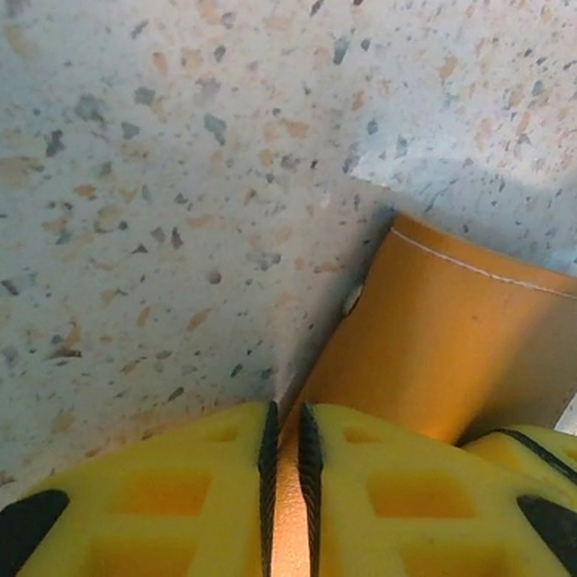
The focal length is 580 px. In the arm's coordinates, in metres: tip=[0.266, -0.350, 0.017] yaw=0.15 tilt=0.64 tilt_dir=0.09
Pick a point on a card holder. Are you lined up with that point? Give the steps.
Card holder: at (462, 340)
Where the gripper would land if lowered straight down: (283, 423)
Error right in the picture ≈ 0.031 m
Error up in the picture ≈ 0.010 m
Picture right, in the arm's axes = (cos(yaw), sin(yaw)) = (cos(0.15), sin(0.15)) = (0.989, 0.149)
Picture up, in the arm's axes = (-sin(yaw), cos(yaw)) = (-0.149, 0.989)
Move = error right × picture right + error up × picture up = 0.031 × (0.989, 0.149) + 0.010 × (-0.149, 0.989) = (0.029, 0.015) m
New position = tip + move = (0.266, -0.350) + (0.029, 0.015) = (0.295, -0.335) m
Distance to move = √(0.029² + 0.015²) = 0.033 m
Lined up (within 0.02 m)? 0.033 ≥ 0.02, so no
